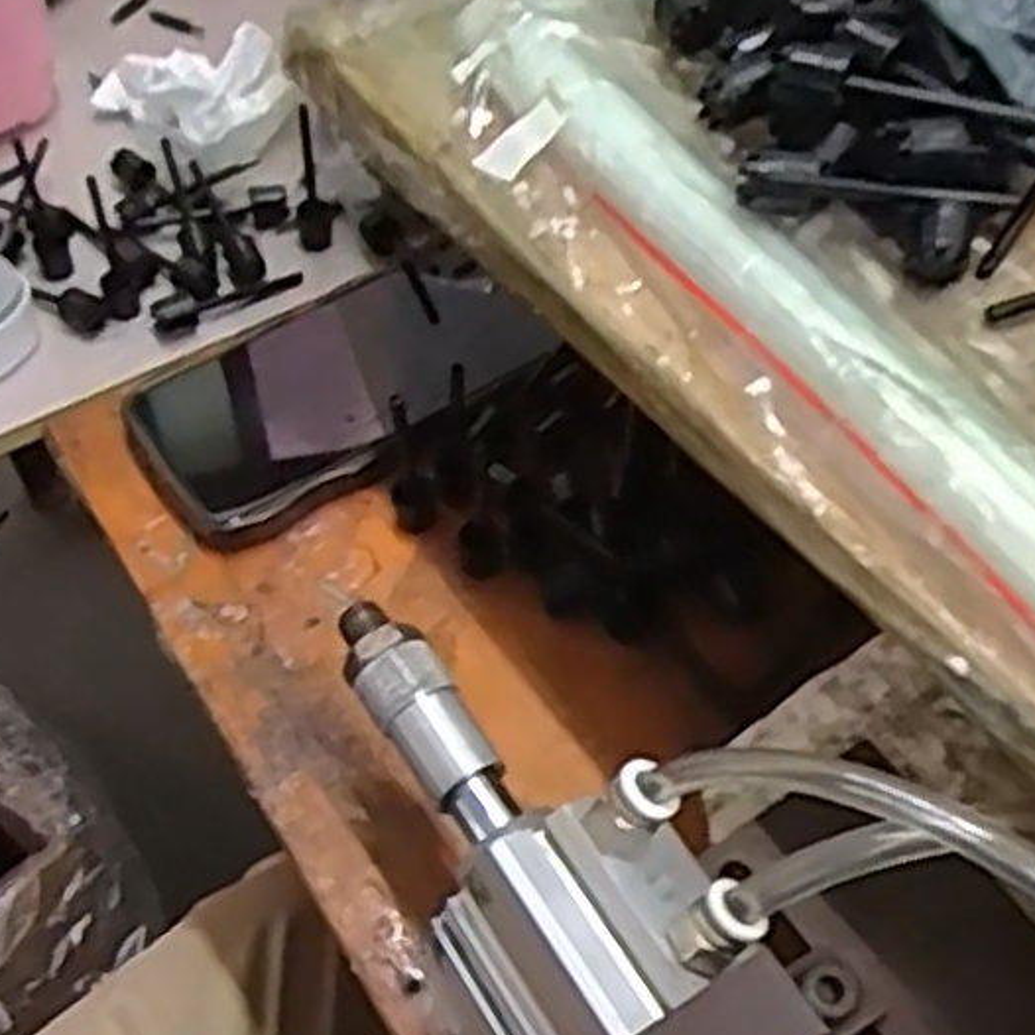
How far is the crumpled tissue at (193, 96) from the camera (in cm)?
54.7
